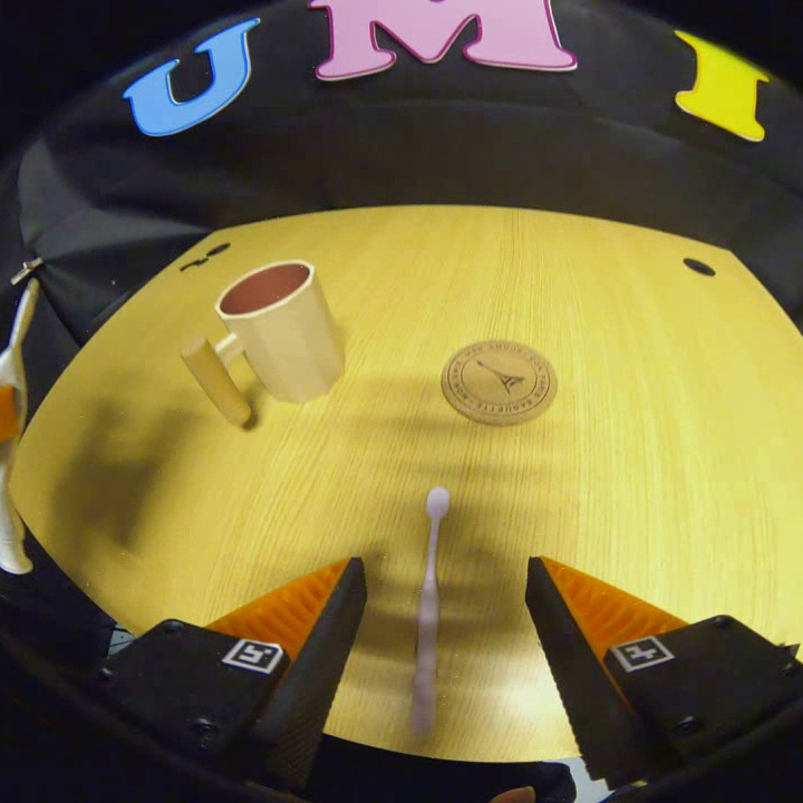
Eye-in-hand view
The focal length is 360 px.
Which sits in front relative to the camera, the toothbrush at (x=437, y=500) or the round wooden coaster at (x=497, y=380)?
the toothbrush

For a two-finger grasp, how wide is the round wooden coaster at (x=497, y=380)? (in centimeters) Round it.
9 cm

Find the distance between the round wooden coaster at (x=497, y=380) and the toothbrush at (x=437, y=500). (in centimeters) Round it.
12 cm

